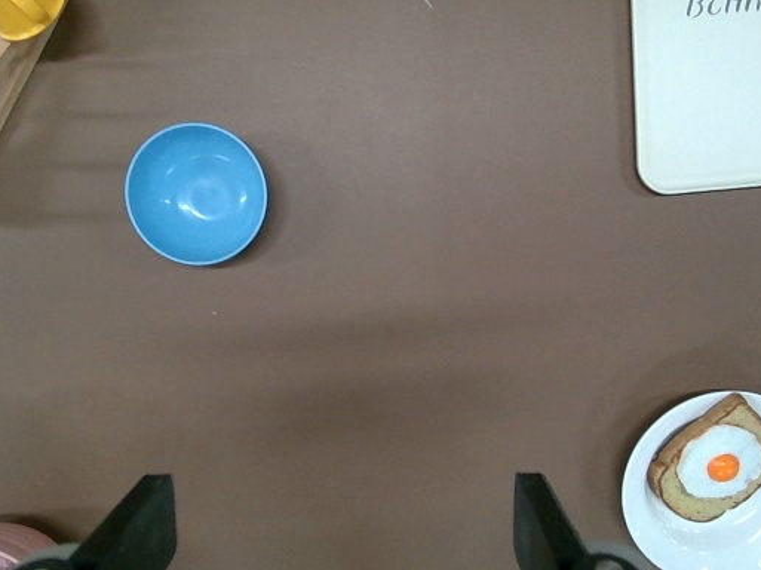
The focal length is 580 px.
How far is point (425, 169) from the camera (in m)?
0.601
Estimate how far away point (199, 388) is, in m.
0.622
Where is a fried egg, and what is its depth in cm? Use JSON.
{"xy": [723, 460], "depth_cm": 60.2}
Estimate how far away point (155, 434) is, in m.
0.627
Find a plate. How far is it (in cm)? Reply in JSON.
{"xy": [752, 536], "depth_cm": 64.4}
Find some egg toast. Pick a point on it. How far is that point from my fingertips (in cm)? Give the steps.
Where the fingertips would meet: pixel (347, 485), depth: about 16.4 cm
Egg toast: pixel (732, 410), depth: about 59.4 cm
Ahead = object depth - fingertip depth = 59.4 - 16.4 = 43.0 cm
Right of the fingertips: about 37.4 cm
Down from the fingertips: about 8.6 cm
Total distance = sqrt(ahead^2 + right^2 + down^2) = sqrt(43.0^2 + 37.4^2 + 8.6^2) = 57.6 cm
